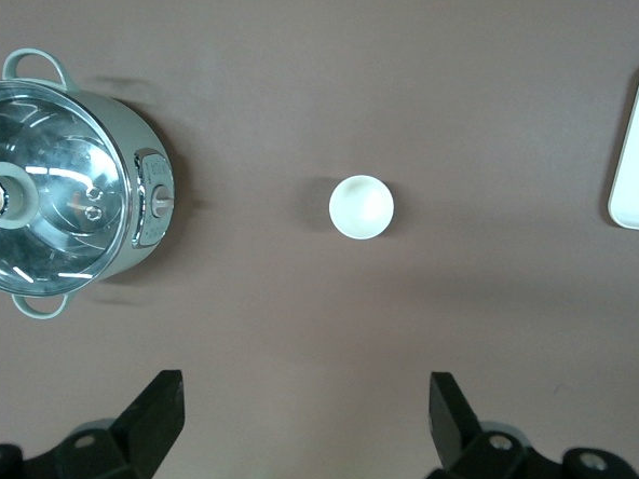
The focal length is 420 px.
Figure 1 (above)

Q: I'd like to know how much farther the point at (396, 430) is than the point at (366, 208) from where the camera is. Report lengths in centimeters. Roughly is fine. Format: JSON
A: {"value_cm": 11}
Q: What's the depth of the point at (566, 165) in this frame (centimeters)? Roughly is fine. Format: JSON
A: {"value_cm": 55}
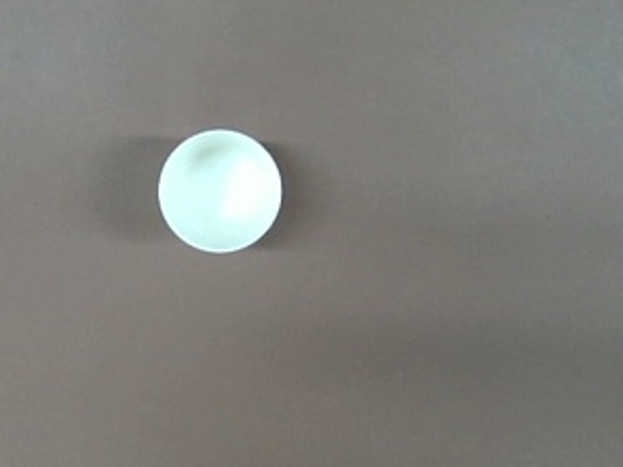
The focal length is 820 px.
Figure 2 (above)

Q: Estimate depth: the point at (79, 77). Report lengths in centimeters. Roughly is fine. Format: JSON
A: {"value_cm": 57}
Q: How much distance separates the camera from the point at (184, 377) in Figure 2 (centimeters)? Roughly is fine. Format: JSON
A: {"value_cm": 61}
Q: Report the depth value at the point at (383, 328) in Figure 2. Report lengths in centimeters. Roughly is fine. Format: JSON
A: {"value_cm": 62}
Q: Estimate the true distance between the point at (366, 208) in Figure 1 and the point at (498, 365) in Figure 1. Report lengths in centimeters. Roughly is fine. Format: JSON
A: {"value_cm": 31}
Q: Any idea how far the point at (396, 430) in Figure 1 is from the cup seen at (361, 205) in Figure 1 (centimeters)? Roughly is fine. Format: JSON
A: {"value_cm": 36}
